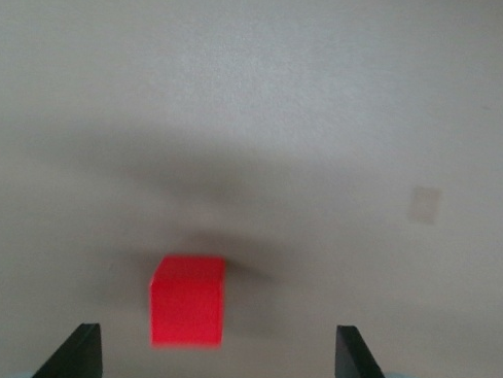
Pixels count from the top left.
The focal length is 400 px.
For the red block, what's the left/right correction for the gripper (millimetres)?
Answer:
29 millimeters to the left
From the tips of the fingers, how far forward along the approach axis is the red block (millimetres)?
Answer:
103 millimeters
